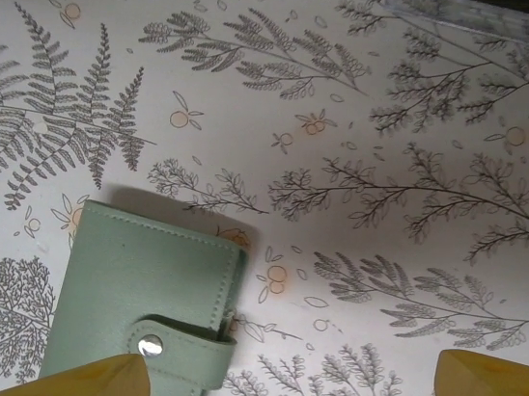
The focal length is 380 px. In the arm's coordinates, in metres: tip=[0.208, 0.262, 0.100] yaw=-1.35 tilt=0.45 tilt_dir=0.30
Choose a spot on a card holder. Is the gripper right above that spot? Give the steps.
Card holder: at (145, 303)
Going straight down, the gripper lands at: (297, 303)
Error right in the picture ≈ -0.065 m
Error up in the picture ≈ 0.004 m
Picture right, in the arm's axes = (cos(yaw), sin(yaw)) = (cos(-1.35), sin(-1.35)) = (0.219, -0.976)
Picture up, in the arm's axes = (-sin(yaw), cos(yaw)) = (0.976, 0.219)
Move = error right × picture right + error up × picture up = -0.065 × (0.219, -0.976) + 0.004 × (0.976, 0.219) = (-0.010, 0.064) m
Target = tip + move = (0.208, 0.262) + (-0.010, 0.064) = (0.198, 0.326) m
Length of the move = √((-0.010)² + 0.064²) = 0.065 m
Lined up (within 0.02 m)? 0.065 ≥ 0.02, so no
